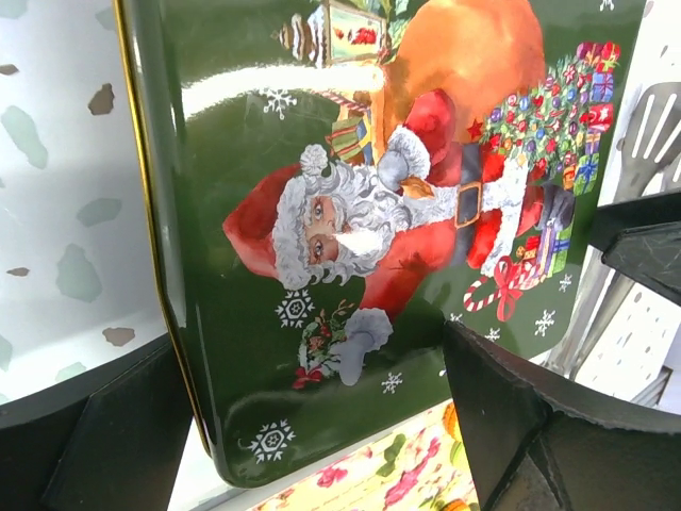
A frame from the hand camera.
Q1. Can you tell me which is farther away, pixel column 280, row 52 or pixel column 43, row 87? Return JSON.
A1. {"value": "pixel column 43, row 87"}

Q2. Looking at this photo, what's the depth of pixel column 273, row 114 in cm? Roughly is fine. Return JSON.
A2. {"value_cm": 9}

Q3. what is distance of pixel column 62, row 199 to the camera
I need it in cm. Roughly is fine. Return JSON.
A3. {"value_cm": 13}

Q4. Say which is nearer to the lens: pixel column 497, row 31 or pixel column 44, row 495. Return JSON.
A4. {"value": "pixel column 44, row 495"}

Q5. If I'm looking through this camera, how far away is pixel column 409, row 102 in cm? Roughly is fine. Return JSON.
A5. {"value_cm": 11}

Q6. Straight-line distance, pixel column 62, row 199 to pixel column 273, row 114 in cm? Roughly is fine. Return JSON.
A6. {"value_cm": 9}

